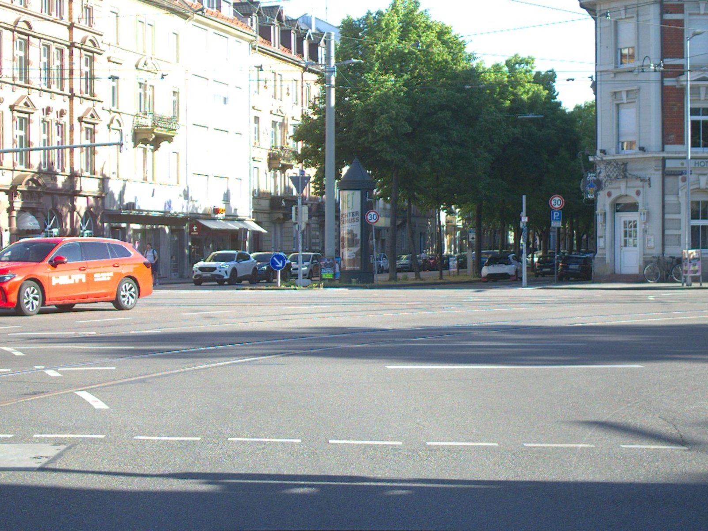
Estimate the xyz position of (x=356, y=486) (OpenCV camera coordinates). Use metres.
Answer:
(0.02, 1.32, 9.11)

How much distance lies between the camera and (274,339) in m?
21.3

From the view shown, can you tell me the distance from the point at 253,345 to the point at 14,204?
4891 centimetres

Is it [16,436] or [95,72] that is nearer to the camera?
[16,436]

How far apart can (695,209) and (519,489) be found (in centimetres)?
5012

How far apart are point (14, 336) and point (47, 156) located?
48700 millimetres

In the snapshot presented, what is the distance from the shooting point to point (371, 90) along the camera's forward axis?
68956 millimetres

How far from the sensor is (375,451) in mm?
10600

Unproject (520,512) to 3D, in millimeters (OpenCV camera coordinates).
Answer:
(918, 1356, 8399)

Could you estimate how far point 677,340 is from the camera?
21.5m

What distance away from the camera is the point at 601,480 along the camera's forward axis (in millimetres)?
9515

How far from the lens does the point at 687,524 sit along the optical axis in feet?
26.9

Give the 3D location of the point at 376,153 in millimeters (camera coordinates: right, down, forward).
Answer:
(1050, -5226, 71076)

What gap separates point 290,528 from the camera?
7.84 metres

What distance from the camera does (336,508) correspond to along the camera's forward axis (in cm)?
840

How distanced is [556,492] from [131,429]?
3.72 meters

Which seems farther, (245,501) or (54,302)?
(54,302)

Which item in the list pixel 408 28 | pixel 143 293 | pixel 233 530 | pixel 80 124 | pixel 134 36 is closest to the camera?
pixel 233 530

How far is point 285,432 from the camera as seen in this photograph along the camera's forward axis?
11340mm

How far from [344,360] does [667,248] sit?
138ft

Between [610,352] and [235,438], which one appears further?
[610,352]

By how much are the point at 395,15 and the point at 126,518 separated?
61686mm

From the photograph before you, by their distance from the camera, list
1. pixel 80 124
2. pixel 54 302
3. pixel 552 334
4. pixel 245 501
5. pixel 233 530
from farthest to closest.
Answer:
1. pixel 80 124
2. pixel 54 302
3. pixel 552 334
4. pixel 245 501
5. pixel 233 530
